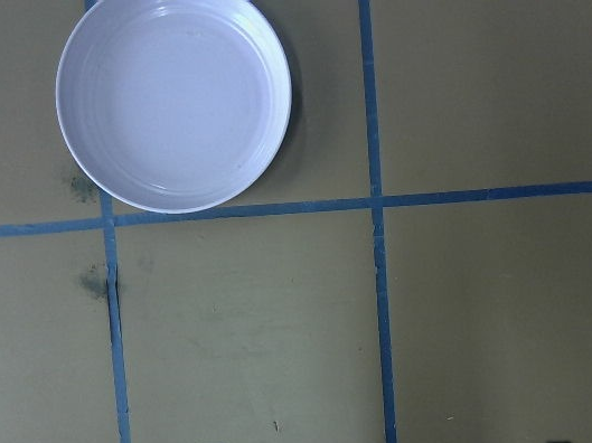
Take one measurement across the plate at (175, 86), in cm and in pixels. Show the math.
Physical size ≈ 19.7 cm
Opposite edges: (56, 106), (290, 106)
Size in the image = 290 - 56 = 234 px
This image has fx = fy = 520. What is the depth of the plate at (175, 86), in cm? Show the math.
Depth = focal length × physical size / size in the image = 520 × 19.7 / 234 = 43.8 cm
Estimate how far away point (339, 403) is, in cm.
46.7
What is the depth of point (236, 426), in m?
0.470
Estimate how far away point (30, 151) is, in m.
0.463
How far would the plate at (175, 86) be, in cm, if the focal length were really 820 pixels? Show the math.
Depth = focal length × physical size / size in the image = 820 × 19.7 / 234 = 69.0 cm
